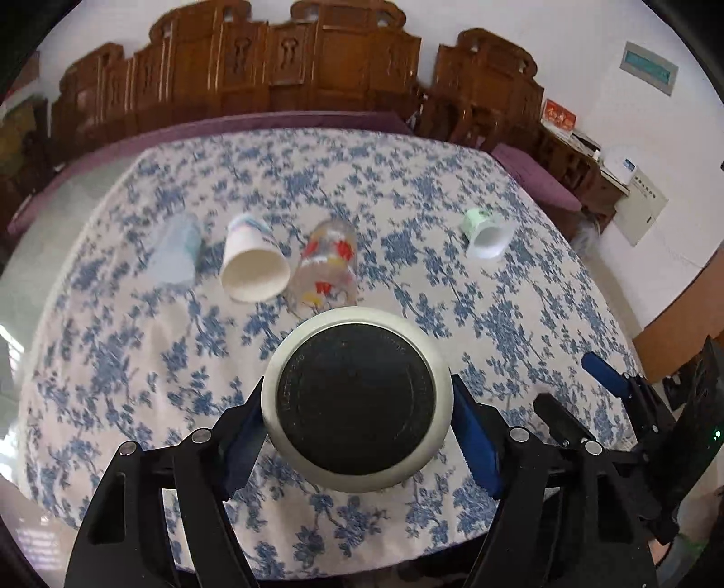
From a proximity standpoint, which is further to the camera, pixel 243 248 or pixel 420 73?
pixel 420 73

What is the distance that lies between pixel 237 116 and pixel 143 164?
0.683 metres

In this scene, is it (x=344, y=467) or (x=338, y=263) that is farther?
(x=338, y=263)

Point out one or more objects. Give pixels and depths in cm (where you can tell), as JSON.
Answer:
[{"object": "flower-printed glass", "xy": [326, 271]}, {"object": "green-and-white cup", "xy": [486, 231], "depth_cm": 34.7}, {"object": "white paper cup", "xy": [253, 267], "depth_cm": 25.1}, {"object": "clear blue cup", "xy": [174, 253]}, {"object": "pale cream tumbler", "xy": [358, 403], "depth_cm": 8.8}]

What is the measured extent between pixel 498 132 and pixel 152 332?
39.99 inches

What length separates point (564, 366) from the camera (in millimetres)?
290

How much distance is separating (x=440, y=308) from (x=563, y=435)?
20.7cm

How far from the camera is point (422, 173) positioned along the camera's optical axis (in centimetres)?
50.8

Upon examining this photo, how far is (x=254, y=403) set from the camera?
9.3cm

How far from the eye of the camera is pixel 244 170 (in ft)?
1.410

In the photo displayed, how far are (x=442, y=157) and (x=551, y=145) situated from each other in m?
1.084

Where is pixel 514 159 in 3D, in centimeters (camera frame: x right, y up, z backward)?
(69.4, 67.2, -99.4)

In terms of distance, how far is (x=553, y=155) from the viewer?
106.2 centimetres

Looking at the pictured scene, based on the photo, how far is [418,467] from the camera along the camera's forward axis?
8.0 centimetres

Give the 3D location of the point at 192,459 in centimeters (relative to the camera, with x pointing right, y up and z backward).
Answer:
(-4.9, -4.4, -6.1)

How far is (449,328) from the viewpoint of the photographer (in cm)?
29.7

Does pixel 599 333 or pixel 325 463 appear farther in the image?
pixel 599 333

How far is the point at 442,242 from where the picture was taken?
383mm
